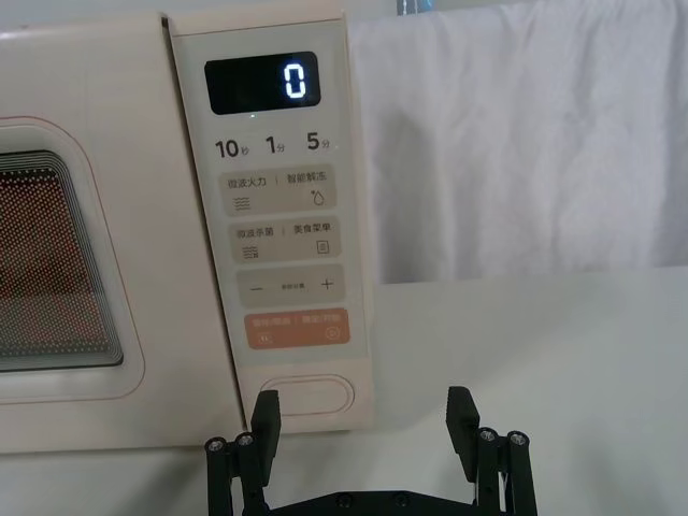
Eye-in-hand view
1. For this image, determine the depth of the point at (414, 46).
50.1 cm.
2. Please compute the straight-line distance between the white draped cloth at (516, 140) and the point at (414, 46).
17.2 cm.
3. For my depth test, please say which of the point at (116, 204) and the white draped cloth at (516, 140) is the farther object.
The white draped cloth at (516, 140).
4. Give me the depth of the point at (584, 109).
51.5 cm.
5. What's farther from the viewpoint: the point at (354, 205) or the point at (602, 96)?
The point at (602, 96).
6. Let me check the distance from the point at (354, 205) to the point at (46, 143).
15.6 cm.
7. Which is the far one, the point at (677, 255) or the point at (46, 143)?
The point at (677, 255).
